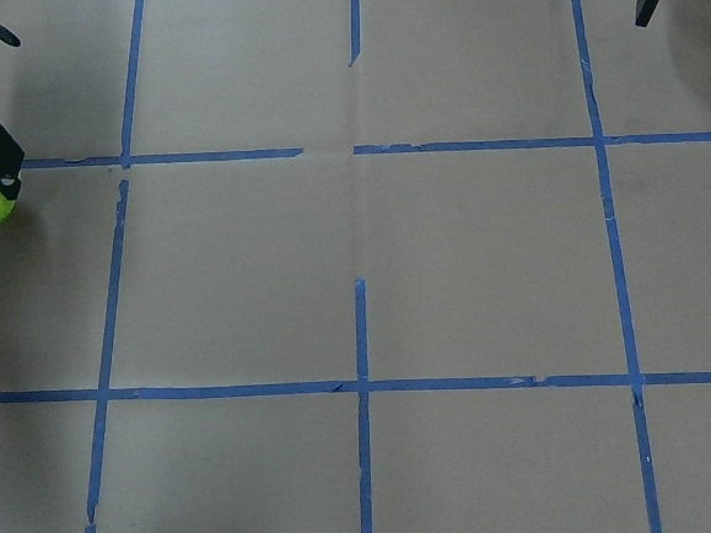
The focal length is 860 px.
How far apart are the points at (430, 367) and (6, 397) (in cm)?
39.5
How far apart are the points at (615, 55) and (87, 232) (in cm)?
57.9
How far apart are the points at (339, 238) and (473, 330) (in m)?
0.156
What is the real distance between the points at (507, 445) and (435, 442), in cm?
6.4
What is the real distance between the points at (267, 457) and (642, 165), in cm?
46.2
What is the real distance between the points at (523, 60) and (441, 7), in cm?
10.9
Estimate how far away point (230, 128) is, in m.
0.901
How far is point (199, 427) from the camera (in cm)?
77.6
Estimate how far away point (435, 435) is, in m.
0.765
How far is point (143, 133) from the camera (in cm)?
90.9
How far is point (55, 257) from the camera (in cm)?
85.7
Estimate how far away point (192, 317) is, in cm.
82.5
